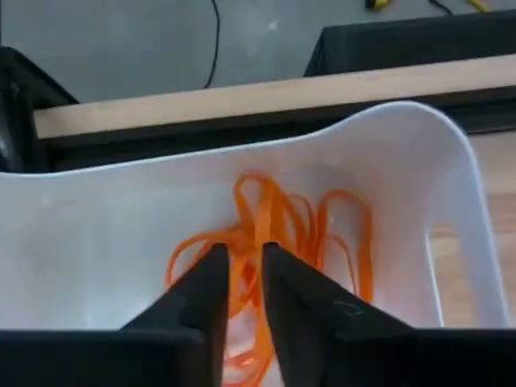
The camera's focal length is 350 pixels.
(1) Camera view: the white basket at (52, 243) left or right of the gripper?
Solution: left
(2) what's the forward distance to the white basket from the fingertips along the tool axis
Solution: 74 millimeters
